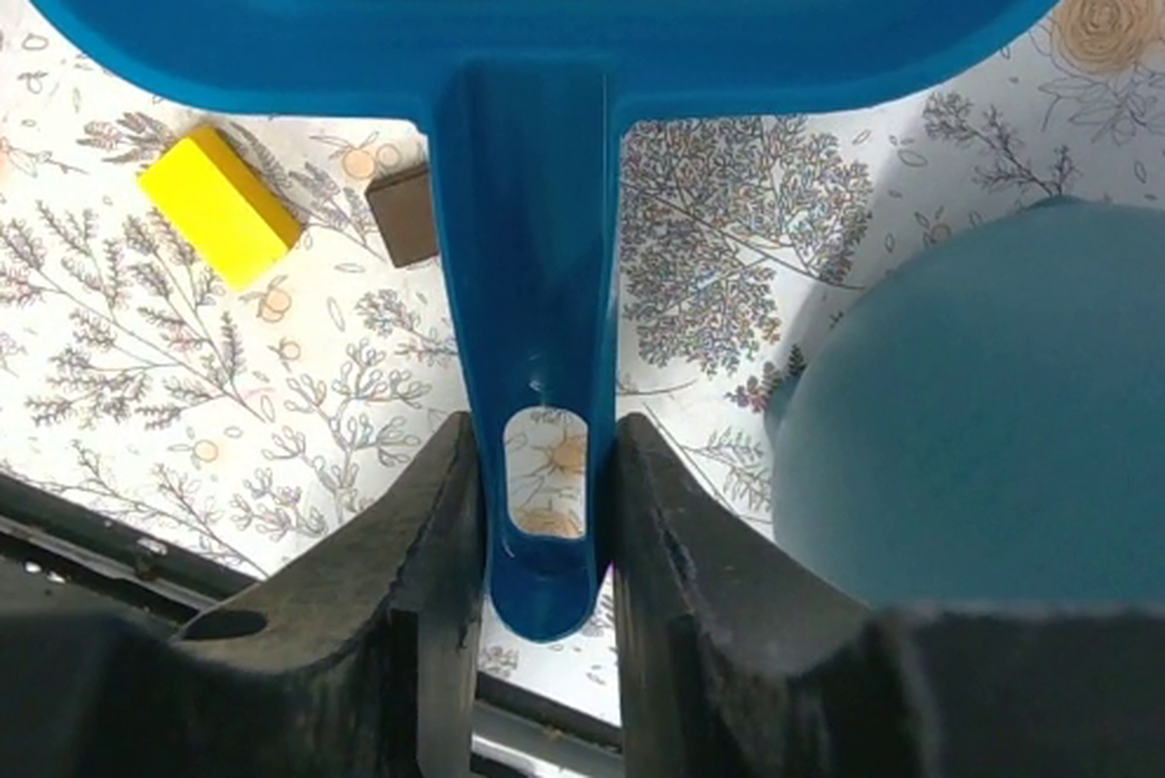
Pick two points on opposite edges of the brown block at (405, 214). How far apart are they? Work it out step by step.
Real size ≈ 3.2 cm
Edges: (395, 172), (417, 261)
Apparent size = √((417 - 395)² + (261 - 172)²) = 92 px
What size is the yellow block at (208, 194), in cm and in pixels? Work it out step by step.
Real size ≈ 4.9 cm
Edges: (170, 152), (272, 265)
Apparent size = √((272 - 170)² + (265 - 152)²) = 152 px
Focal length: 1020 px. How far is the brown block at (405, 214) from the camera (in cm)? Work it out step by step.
Distance from the camera = focal length · real size / apparent size = 1020 · 3.2 / 92 = 35.5 cm
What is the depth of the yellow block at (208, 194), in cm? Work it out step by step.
Distance from the camera = focal length · real size / apparent size = 1020 · 4.9 / 152 = 32.9 cm
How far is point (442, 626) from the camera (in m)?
0.094
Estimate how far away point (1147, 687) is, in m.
0.033
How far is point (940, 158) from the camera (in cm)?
37.0
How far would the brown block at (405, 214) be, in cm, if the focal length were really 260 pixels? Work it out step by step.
Distance from the camera = focal length · real size / apparent size = 260 · 3.2 / 92 = 9.0 cm
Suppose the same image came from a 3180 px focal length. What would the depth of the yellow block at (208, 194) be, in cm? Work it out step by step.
Distance from the camera = focal length · real size / apparent size = 3180 · 4.9 / 152 = 102.5 cm
